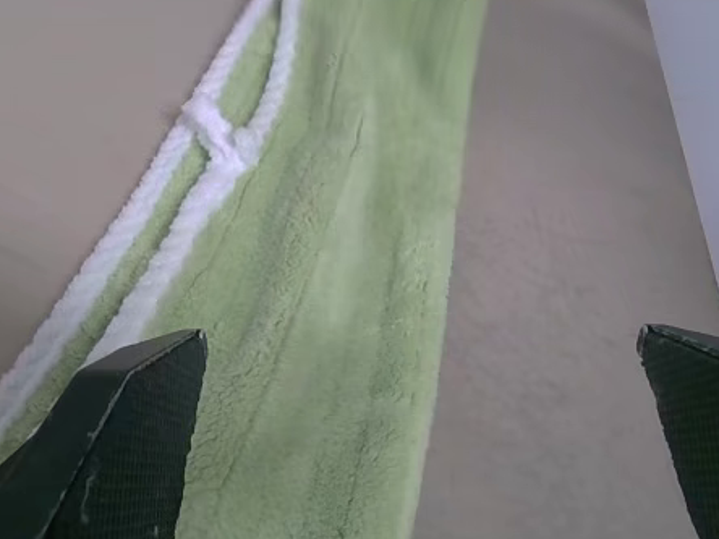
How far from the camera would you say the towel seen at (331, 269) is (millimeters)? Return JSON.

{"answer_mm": 230}

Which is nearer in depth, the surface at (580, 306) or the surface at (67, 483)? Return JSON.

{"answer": "surface at (67, 483)"}

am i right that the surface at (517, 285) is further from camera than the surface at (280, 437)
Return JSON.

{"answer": true}

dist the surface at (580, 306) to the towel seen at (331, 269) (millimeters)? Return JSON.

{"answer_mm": 113}

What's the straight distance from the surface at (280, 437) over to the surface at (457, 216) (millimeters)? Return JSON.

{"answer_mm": 132}

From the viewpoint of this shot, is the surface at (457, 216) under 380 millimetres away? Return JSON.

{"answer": true}

